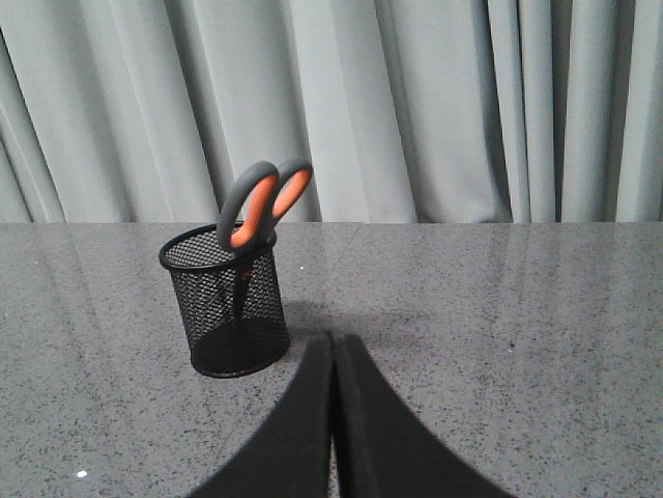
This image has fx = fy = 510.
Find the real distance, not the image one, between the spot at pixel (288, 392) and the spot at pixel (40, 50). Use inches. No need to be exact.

about 31 inches

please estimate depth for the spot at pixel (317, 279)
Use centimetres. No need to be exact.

about 53 centimetres

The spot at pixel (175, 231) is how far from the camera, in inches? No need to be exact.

about 28 inches

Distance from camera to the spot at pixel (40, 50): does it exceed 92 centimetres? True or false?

false

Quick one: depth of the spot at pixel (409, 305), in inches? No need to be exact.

about 18 inches

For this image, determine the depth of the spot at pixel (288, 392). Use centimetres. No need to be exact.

about 9 centimetres

